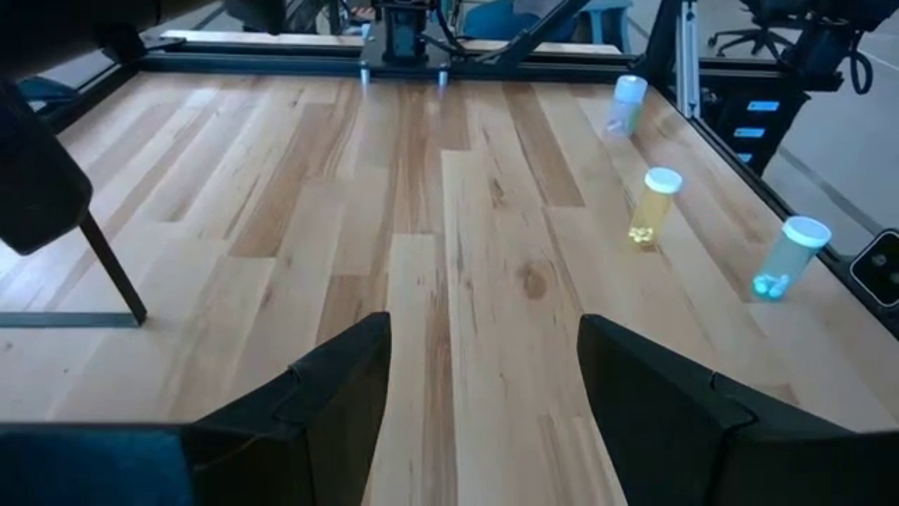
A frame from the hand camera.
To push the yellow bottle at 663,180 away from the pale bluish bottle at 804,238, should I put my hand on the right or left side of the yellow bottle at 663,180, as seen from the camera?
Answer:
right
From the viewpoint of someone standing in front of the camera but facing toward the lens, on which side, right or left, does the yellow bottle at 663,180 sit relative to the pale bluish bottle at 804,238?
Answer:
right
